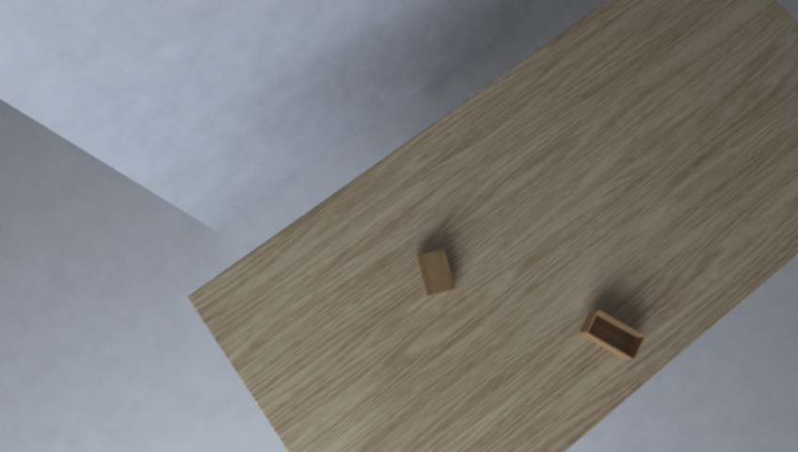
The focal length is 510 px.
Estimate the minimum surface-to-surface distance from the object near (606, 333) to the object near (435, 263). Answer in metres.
0.20
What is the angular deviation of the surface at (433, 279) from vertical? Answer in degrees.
90
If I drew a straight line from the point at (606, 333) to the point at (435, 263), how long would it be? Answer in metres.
0.28
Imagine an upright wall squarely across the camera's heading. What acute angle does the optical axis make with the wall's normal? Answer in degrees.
77
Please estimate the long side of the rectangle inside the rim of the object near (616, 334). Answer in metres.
0.07
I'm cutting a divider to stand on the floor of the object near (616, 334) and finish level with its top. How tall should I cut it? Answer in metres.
0.03
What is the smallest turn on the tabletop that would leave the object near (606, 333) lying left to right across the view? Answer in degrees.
30
